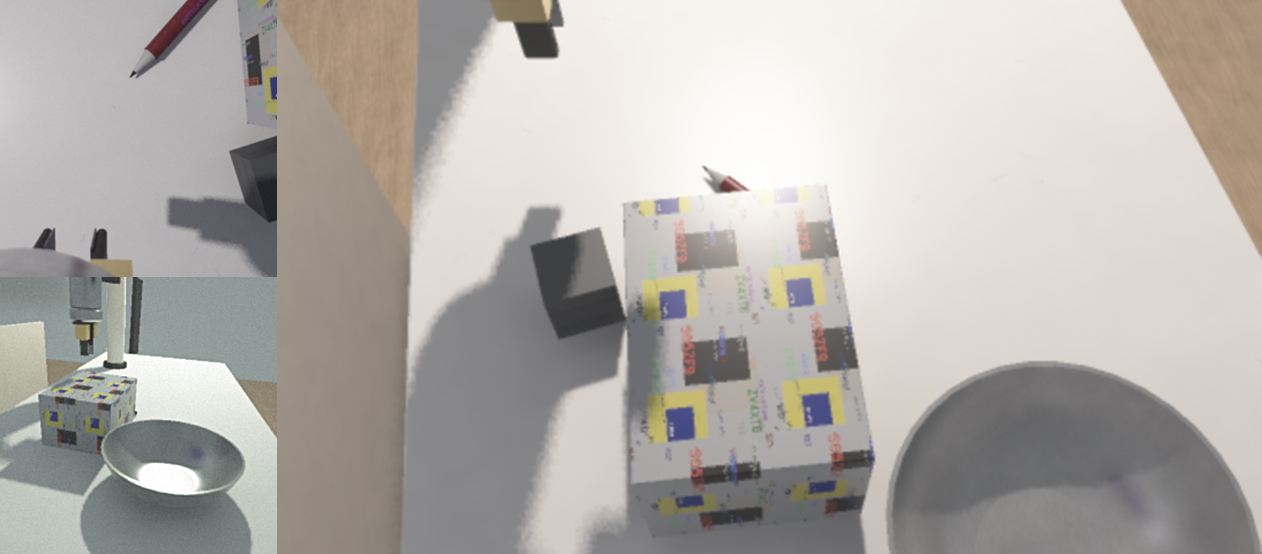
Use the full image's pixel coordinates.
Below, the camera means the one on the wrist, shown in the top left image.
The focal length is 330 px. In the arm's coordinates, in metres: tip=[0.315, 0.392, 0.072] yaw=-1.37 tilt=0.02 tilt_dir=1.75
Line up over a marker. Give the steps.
Marker: pixel (184, 17)
Spot straight below the gripper: (94, 195)
Gap right in the image ≈ 0.067 m
Gap up in the image ≈ 0.134 m
Image right, in the arm's axes = (cos(yaw), sin(yaw)) = (cos(-1.37), sin(-1.37)) = (0.199, -0.980)
Image up, in the arm's axes = (-sin(yaw), cos(yaw)) = (0.980, 0.199)
Move = gap right × image right + gap up × image up = 0.067 × (0.199, -0.980) + 0.134 × (0.980, 0.199) = (0.145, -0.039) m
Goal = tip + move = (0.315, 0.392) + (0.145, -0.039) = (0.460, 0.353) m
Length of the move = √(0.145² + (-0.039)²) = 0.150 m
Lined up before the move (within 0.02 m)? 0.150 ≥ 0.02, so no
